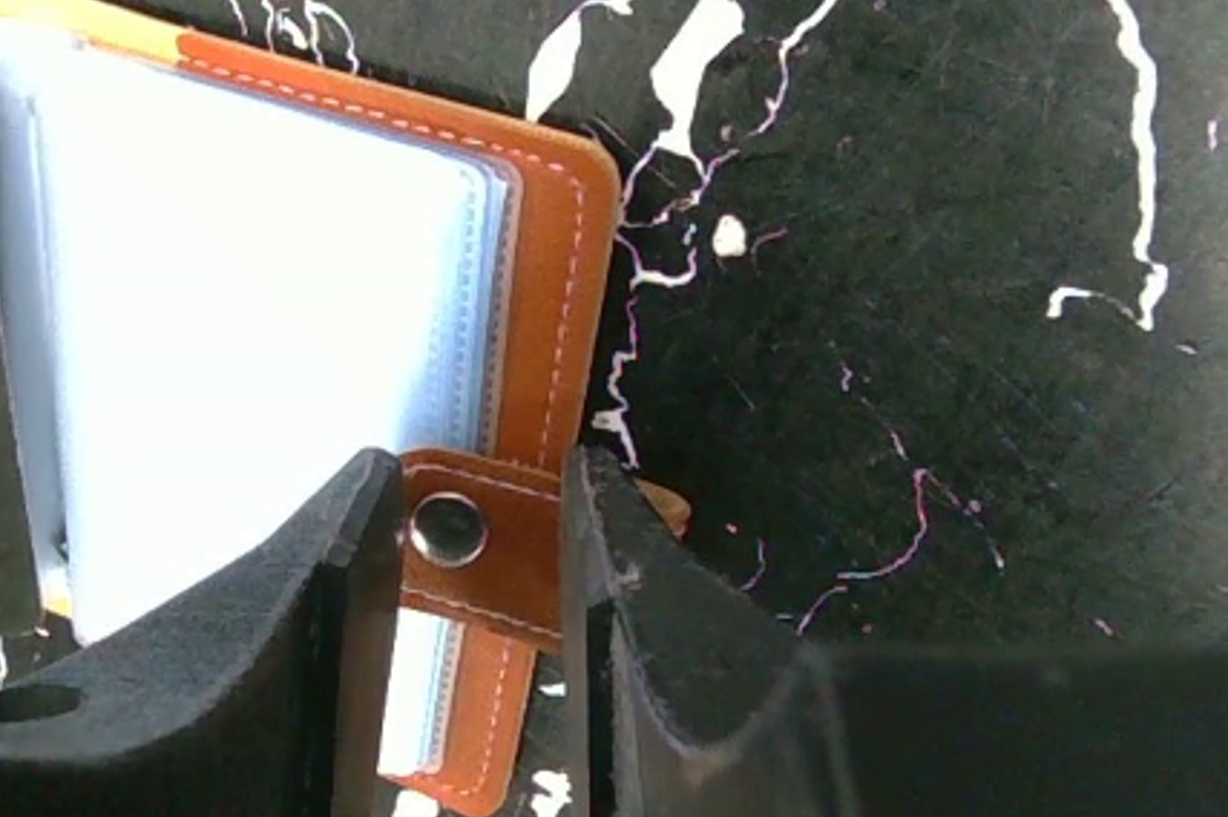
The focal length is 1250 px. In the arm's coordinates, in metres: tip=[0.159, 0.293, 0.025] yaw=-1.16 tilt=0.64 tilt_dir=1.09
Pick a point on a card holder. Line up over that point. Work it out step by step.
Card holder: at (490, 596)
Going straight down, the gripper lands at: (481, 470)
Offset right in the image ≈ 0.002 m
Offset up in the image ≈ -0.016 m
Image right, in the arm's axes = (cos(yaw), sin(yaw)) = (cos(-1.16), sin(-1.16)) = (0.399, -0.917)
Image up, in the arm's axes = (-sin(yaw), cos(yaw)) = (0.917, 0.399)
Move = offset right × image right + offset up × image up = 0.002 × (0.399, -0.917) + (-0.016) × (0.917, 0.399) = (-0.014, -0.008) m
Target = tip + move = (0.159, 0.293) + (-0.014, -0.008) = (0.145, 0.285) m
Distance to move = √((-0.014)² + (-0.008)²) = 0.016 m
Lined up before the move (within 0.02 m)? 0.016 < 0.02, so yes
